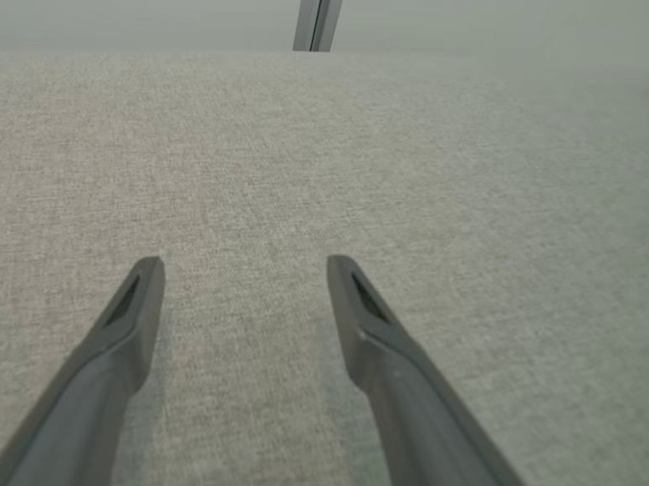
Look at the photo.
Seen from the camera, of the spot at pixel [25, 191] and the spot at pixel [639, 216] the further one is the spot at pixel [639, 216].
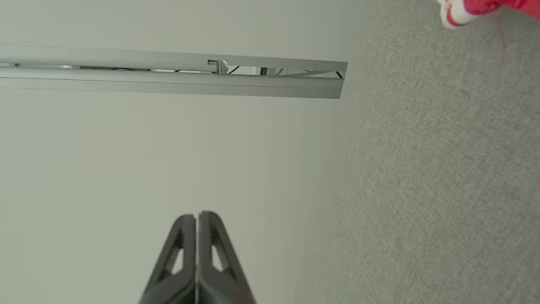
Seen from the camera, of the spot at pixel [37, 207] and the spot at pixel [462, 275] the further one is the spot at pixel [37, 207].
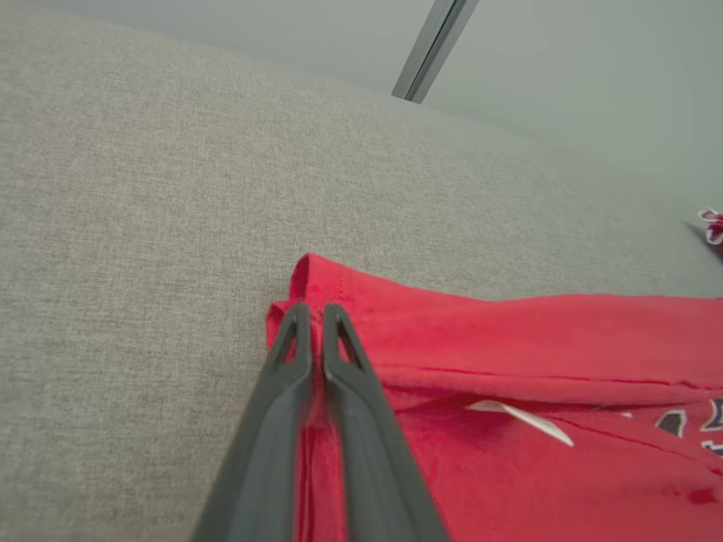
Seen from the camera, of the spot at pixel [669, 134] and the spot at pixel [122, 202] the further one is the spot at pixel [669, 134].
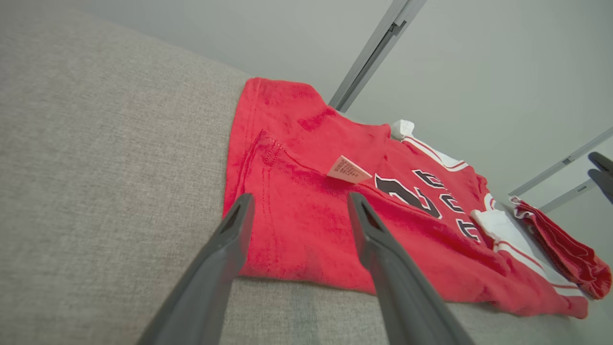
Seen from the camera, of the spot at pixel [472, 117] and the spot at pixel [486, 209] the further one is the spot at pixel [472, 117].
